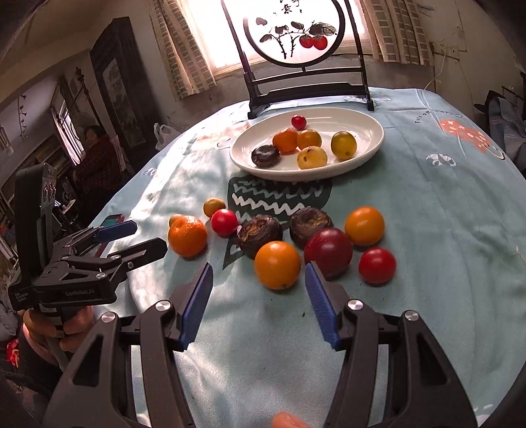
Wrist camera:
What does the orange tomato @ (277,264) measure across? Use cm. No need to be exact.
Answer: I'd put it at 4 centimetres.
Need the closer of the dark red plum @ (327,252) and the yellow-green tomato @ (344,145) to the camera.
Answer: The dark red plum is nearer the lens.
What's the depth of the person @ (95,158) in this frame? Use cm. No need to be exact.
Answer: Approximately 134 centimetres.
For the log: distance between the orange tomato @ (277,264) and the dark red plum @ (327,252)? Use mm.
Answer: ~39 millimetres
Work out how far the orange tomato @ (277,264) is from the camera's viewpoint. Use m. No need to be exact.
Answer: About 0.15 metres from the camera.
